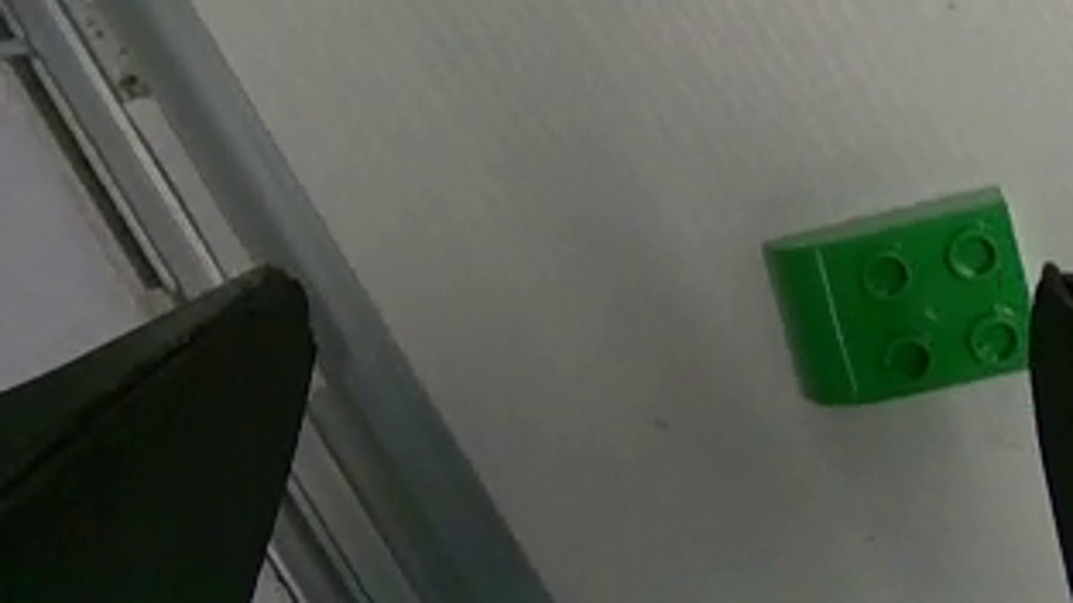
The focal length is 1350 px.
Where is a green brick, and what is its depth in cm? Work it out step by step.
Position in the image: (903, 303)
Edge pixels: (882, 213), (925, 390)
Size in the image = sqrt((925 - 882)^2 + (390 - 213)^2) = 182 px
Actual size: about 3.3 cm
Distance from the camera = focal length * actual size / size in the image = 1350 * 3.3 / 182 = 24.5 cm
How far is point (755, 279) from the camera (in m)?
0.27
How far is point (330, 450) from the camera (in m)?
0.29
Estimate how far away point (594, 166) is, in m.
0.27
